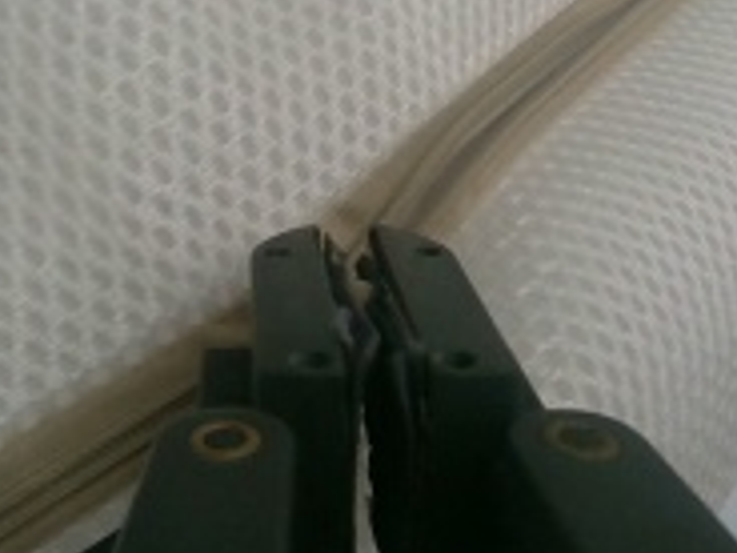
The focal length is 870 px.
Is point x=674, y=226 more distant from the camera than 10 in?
no
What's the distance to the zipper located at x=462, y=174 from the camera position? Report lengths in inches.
The range from the camera to the zipper located at x=462, y=174 is 5 in.
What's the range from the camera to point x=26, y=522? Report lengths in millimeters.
Point x=26, y=522 appears at a camera distance of 85 mm.
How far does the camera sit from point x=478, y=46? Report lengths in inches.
Measured from the camera, point x=478, y=46 is 6 in away.
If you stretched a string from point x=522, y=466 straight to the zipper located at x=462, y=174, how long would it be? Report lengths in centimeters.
Measured point to point, point x=522, y=466 and the zipper located at x=462, y=174 are 7 cm apart.
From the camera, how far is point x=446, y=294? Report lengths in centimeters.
Looking through the camera, point x=446, y=294 is about 9 cm away.
